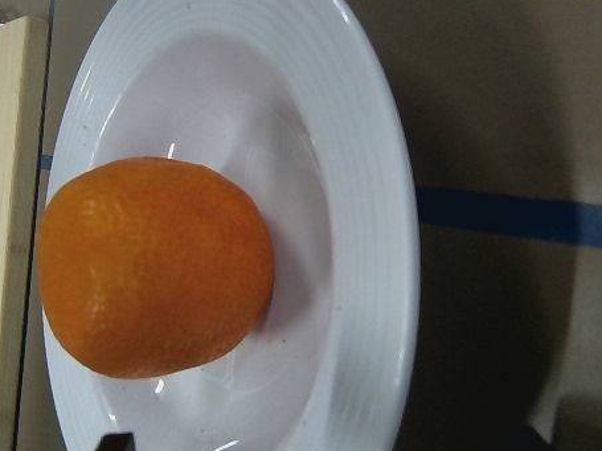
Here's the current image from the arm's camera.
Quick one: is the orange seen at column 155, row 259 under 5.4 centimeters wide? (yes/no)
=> no
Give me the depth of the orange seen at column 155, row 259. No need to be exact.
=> approx. 17 centimeters
